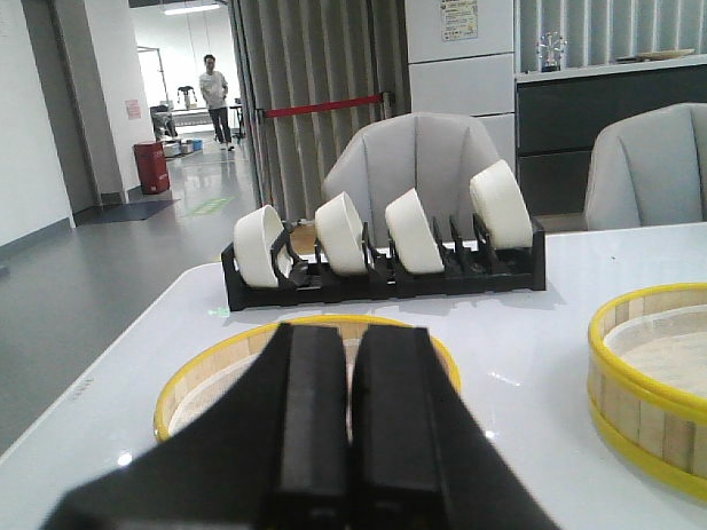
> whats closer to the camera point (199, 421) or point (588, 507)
Point (199, 421)
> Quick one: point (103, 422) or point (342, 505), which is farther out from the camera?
Point (103, 422)
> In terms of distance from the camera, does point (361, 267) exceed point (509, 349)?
Yes
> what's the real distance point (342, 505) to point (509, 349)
52.4 centimetres
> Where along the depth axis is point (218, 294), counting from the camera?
80.2 centimetres
